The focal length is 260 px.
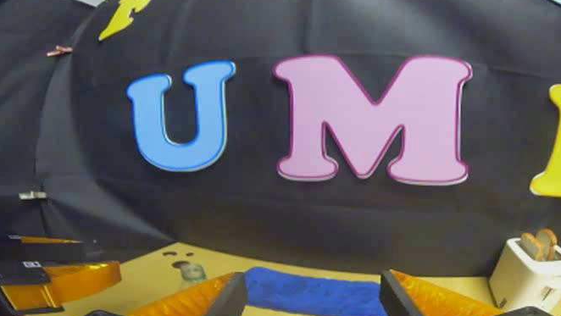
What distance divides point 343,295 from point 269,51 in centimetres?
62.7

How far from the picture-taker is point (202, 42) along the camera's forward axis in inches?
21.75

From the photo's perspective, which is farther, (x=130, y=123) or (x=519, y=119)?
(x=130, y=123)

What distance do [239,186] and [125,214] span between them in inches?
19.05

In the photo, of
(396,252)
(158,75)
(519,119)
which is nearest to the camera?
(519,119)

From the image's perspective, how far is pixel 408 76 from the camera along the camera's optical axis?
0.405 m

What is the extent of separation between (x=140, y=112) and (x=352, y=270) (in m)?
0.738

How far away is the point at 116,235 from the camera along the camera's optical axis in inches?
28.60

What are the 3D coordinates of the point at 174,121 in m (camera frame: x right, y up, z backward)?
(-0.287, 0.119, -0.638)

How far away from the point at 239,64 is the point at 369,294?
2.139 feet

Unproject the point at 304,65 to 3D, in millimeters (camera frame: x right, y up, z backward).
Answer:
(41, 208, -470)

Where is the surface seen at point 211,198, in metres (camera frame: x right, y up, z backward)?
(-0.177, -0.112, -0.628)

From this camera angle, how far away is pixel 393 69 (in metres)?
0.416

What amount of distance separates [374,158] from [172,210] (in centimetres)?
58.3

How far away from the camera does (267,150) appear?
0.537m

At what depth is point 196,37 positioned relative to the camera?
55.4 cm

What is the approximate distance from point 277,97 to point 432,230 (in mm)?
449

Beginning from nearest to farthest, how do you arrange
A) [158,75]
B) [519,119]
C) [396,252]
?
[519,119] → [396,252] → [158,75]

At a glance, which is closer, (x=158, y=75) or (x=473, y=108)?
(x=473, y=108)

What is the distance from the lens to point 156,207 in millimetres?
703

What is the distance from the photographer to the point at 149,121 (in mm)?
634

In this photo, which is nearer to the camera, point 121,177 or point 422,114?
point 422,114

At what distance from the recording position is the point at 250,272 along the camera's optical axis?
0.609 metres
